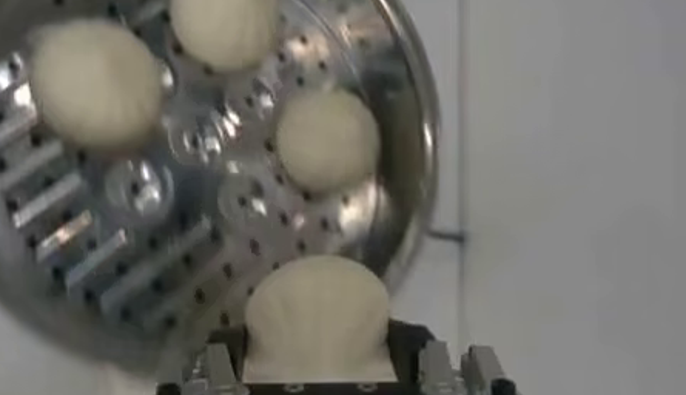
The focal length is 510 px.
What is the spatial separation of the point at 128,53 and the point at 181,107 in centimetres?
5.7

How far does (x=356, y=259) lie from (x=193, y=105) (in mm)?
152

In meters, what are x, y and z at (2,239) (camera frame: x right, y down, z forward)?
(-0.192, 0.024, 0.270)

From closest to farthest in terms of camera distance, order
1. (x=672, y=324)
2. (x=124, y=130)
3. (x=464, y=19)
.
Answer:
(x=124, y=130), (x=672, y=324), (x=464, y=19)

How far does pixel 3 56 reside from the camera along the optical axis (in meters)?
0.291

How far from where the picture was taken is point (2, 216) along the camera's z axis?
0.275m

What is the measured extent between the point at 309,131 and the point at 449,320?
0.321 meters

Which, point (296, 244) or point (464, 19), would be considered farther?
point (464, 19)

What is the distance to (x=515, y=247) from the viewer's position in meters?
0.540

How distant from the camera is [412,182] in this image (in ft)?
1.117

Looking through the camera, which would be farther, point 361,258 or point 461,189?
point 461,189

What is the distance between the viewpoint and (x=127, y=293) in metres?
0.302

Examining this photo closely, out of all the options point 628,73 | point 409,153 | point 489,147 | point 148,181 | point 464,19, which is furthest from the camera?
point 464,19

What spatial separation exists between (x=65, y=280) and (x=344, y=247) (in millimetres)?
182

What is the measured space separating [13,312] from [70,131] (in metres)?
0.105

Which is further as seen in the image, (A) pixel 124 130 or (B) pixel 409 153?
(B) pixel 409 153

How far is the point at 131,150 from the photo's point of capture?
1.035ft

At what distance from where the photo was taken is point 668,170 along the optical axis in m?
0.422

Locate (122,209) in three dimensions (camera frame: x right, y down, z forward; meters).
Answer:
(-0.138, 0.007, 0.309)

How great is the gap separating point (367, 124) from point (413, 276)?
0.259 meters

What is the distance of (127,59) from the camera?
28.4 centimetres

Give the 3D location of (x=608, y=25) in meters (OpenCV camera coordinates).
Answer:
(0.241, -0.156, 0.493)

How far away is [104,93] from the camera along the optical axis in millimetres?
275
